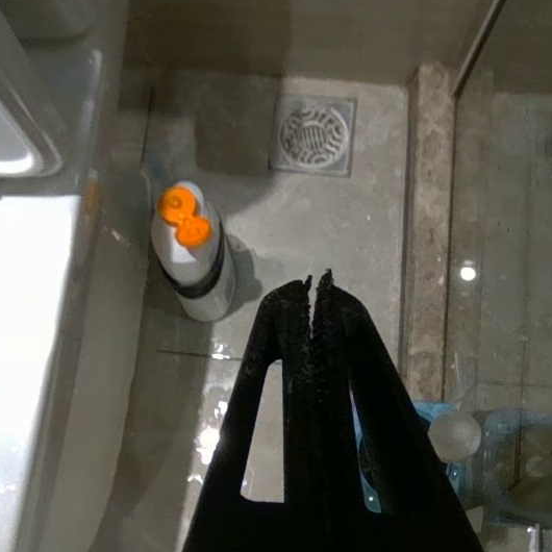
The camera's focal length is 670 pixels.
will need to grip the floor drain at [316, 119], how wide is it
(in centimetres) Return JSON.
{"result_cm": 9.5}
